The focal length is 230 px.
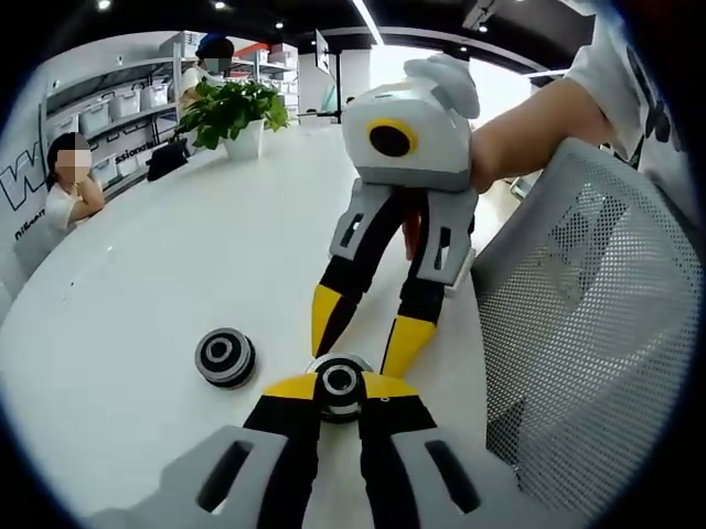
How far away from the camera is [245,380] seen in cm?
13.1

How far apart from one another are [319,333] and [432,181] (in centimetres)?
11.6

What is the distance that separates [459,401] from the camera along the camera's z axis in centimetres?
12.4

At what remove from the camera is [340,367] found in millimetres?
126

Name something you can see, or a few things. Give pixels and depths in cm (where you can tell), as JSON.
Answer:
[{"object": "ringed wheel", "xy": [225, 357], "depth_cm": 12.5}, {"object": "black rubber ring", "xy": [340, 386]}]

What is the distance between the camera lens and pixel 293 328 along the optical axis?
0.17 metres

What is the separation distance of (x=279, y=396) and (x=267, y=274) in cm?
15.4

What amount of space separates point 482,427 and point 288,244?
0.25m

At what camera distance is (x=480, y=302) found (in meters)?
0.21

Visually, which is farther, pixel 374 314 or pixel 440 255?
pixel 374 314

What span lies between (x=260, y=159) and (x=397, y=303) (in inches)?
25.46

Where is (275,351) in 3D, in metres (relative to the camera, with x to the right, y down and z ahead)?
(-0.054, 0.059, 0.155)

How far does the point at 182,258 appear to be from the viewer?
0.24 m

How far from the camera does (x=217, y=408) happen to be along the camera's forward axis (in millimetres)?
116

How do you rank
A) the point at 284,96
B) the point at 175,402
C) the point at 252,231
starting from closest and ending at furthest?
the point at 175,402
the point at 252,231
the point at 284,96

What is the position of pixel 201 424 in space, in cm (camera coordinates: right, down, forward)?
(-9.7, 10.2, 10.4)

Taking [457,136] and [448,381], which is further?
[448,381]

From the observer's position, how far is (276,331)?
0.553 ft
